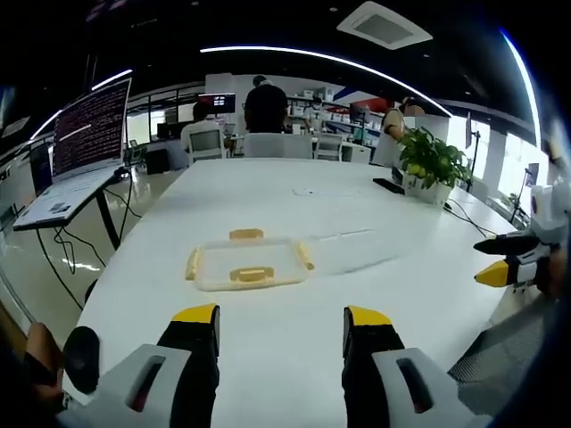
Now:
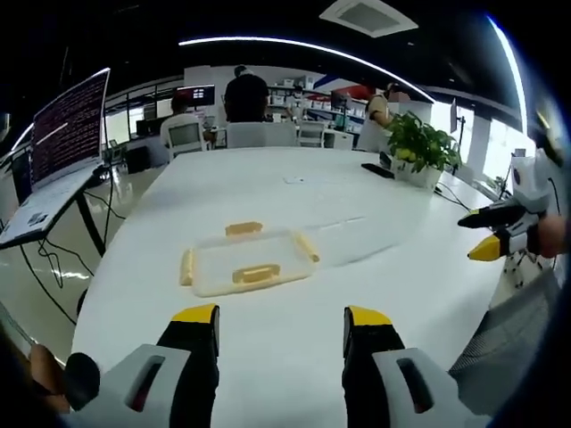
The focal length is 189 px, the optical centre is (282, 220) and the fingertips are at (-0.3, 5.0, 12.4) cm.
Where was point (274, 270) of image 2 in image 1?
[267, 272]
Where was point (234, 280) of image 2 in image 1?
[231, 278]
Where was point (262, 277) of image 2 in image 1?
[257, 278]
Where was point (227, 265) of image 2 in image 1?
[228, 265]
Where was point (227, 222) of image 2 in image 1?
[232, 227]
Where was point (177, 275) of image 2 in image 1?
[183, 269]
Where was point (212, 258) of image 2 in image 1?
[215, 257]
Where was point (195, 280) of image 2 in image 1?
[198, 275]
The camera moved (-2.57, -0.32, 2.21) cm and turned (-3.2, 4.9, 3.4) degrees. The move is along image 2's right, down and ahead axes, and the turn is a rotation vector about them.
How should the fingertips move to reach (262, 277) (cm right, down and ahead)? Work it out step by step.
Match in image 1: (257, 278)
Lens distortion: small
Corrected for the turn = (257, 278) rotated by (3.2, -4.9, -3.4) degrees = (244, 269)
Shift in x = 244 - 262 = -18 px
Pixels from centre = 244 - 282 = -38 px
Depth = (focal length · move right - pixels from centre · move ahead) / shift = (189 · (-2.57) - (-38) · 2.21) / (-18) = (-485.73 - (-83.98)) / (-18) = -401.75 / (-18) = 22.3 cm
Right of the camera ≈ -2.5 cm
Down from the camera ≈ 7.0 cm
From the fingertips = (right, down, depth) - fingertips = (-2.5, 7.0, 22.3) - (-0.3, 5.0, 12.4) = (-2.2, 2.0, 9.9) cm
Between the fingers? no
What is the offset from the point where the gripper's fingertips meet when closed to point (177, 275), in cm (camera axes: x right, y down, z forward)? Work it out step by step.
Match in image 1: (183, 269)
Lens distortion: too large to triangulate
Depth by eye ≈ 23.4 cm
Right of the camera ≈ -15.1 cm
Down from the camera ≈ 7.8 cm
From the fingertips = (right, down, depth) - fingertips = (-15.1, 7.8, 23.4) - (-0.3, 5.0, 12.4) = (-14.8, 2.8, 11.0) cm
Between the fingers? no
